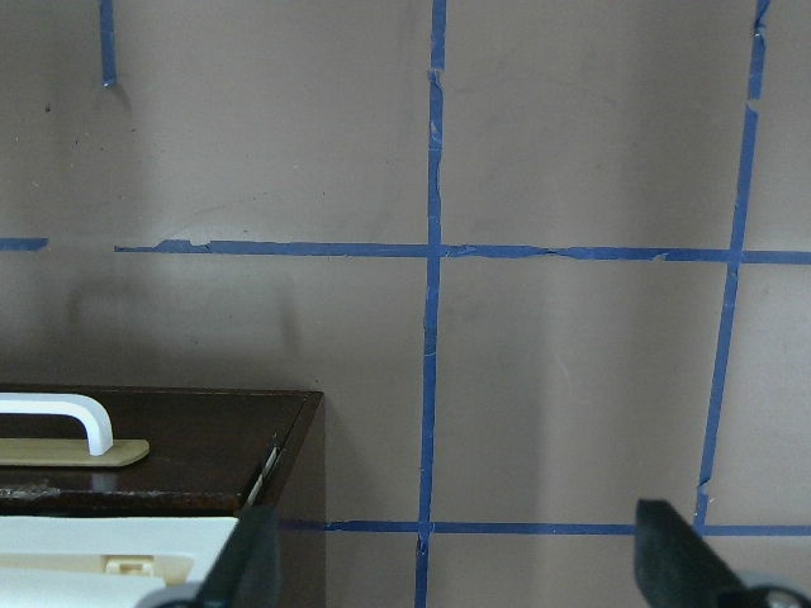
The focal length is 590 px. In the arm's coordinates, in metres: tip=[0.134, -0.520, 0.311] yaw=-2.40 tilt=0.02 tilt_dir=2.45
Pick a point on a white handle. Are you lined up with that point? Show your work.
White handle: pixel (83, 408)
Where the gripper would land: (422, 323)
Error right in the picture ≈ -0.211 m
Error up in the picture ≈ -0.028 m
Picture right, in the arm's axes = (cos(yaw), sin(yaw)) = (cos(-2.40), sin(-2.40)) = (-0.737, -0.675)
Picture up, in the arm's axes = (-sin(yaw), cos(yaw)) = (0.675, -0.737)
Move = error right · picture right + error up · picture up = -0.211 · (-0.737, -0.675) + (-0.028) · (0.675, -0.737) = (0.137, 0.163) m
New position = tip + move = (0.134, -0.520) + (0.137, 0.163) = (0.271, -0.357) m
Distance to move = √(0.137² + 0.163²) = 0.213 m
Lined up (within 0.02 m)? 0.213 ≥ 0.02, so no
